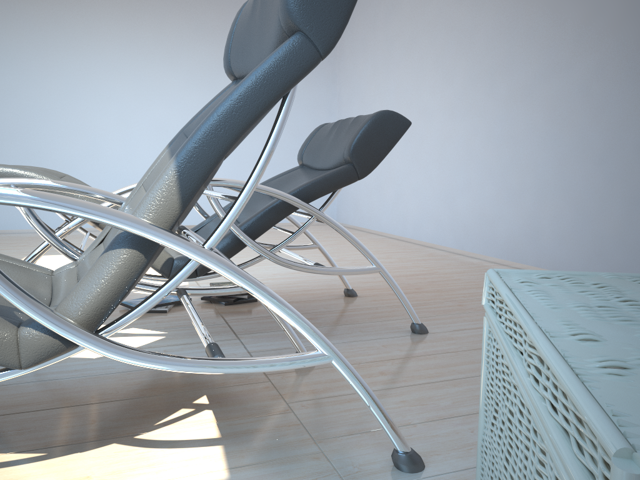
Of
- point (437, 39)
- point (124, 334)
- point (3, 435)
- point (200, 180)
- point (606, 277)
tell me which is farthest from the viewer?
point (437, 39)

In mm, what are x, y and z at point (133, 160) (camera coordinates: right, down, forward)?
(-2188, -935, 6500)

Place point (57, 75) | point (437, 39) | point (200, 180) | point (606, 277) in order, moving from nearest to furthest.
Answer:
1. point (606, 277)
2. point (200, 180)
3. point (437, 39)
4. point (57, 75)

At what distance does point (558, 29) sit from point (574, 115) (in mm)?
597

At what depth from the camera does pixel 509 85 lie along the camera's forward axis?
13.5 feet

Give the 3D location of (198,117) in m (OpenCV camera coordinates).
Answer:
(-0.37, -0.37, 1.67)

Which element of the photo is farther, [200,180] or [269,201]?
[269,201]

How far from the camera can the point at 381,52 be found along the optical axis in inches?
238

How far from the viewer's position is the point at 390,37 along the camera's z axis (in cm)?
584

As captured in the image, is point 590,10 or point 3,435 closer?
point 3,435

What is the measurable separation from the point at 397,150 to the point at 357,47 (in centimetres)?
166

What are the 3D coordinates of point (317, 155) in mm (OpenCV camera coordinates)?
(-14, -407, 2684)

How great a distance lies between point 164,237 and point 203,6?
627 cm

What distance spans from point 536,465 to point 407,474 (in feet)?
2.40

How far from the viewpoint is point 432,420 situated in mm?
1561

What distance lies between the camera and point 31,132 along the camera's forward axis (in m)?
6.10

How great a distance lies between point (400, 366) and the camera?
200 centimetres

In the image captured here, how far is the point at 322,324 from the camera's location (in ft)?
8.33

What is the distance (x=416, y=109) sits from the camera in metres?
5.38

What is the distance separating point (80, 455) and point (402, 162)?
15.6ft

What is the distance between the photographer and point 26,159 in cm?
612

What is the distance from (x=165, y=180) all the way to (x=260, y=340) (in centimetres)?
131

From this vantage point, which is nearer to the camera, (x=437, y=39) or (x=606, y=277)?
(x=606, y=277)
